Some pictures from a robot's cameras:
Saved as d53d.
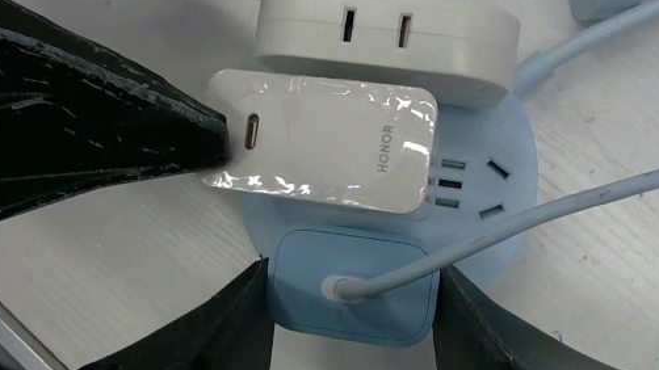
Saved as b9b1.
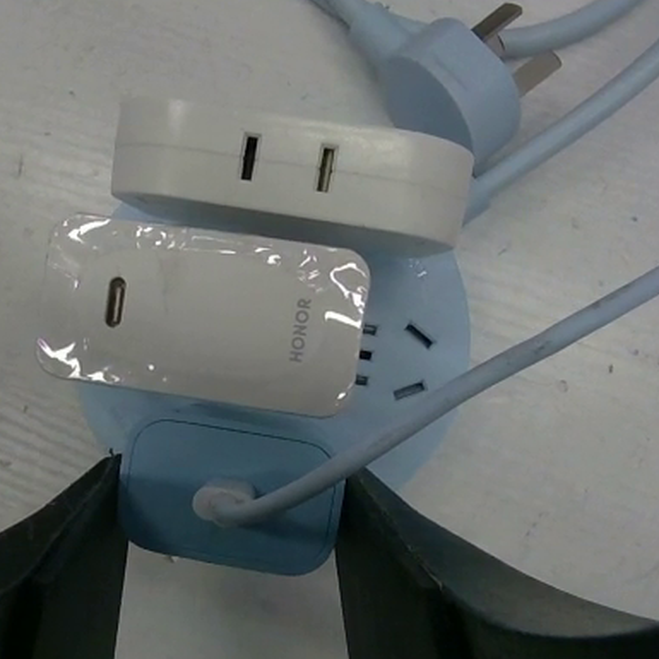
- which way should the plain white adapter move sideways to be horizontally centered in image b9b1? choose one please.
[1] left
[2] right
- 2
